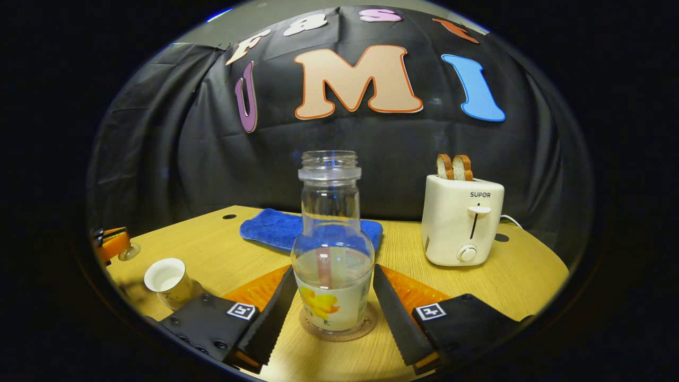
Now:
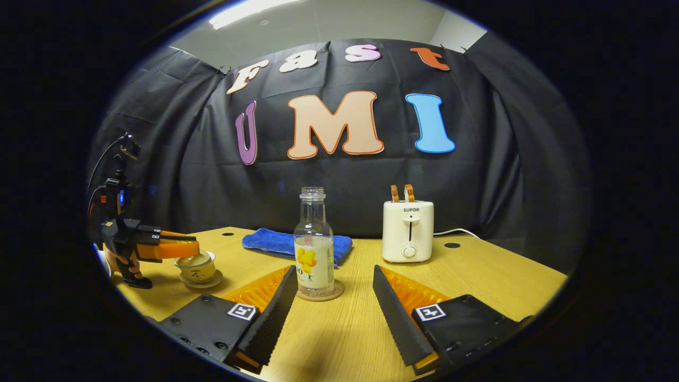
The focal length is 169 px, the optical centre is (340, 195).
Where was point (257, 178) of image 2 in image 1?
[261, 147]
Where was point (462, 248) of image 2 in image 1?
[511, 243]
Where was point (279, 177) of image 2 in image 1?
[287, 143]
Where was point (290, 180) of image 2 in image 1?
[301, 146]
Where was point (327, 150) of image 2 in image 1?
[348, 107]
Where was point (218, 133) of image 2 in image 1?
[218, 104]
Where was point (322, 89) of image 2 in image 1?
[337, 45]
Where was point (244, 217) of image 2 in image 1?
[249, 194]
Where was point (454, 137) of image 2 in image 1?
[503, 106]
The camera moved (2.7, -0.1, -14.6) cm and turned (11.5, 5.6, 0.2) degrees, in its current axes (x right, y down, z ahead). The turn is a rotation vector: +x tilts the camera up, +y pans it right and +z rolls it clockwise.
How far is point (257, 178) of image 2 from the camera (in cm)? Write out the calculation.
Match in image 1: (261, 147)
Lens distortion: too large to triangulate
Depth by eye: about 70.7 cm
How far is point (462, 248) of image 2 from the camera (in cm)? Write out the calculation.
Match in image 1: (511, 243)
Lens distortion: too large to triangulate
Depth by eye: about 38.0 cm
